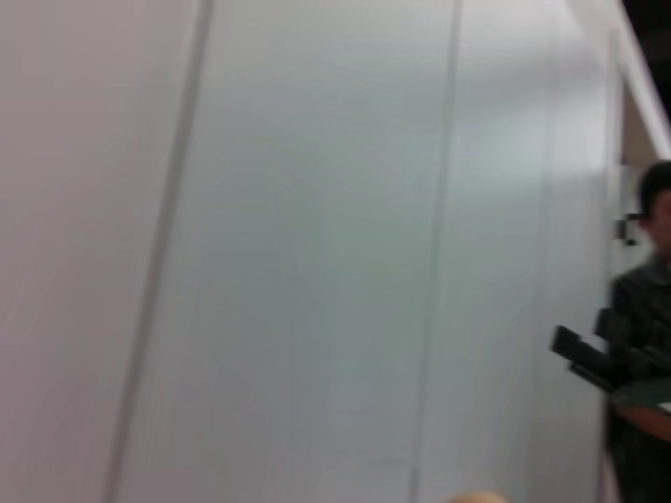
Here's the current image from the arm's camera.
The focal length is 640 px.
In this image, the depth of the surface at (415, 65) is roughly 23 inches.
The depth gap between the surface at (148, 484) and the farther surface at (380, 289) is 7 inches.
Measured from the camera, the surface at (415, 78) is 23 inches away.
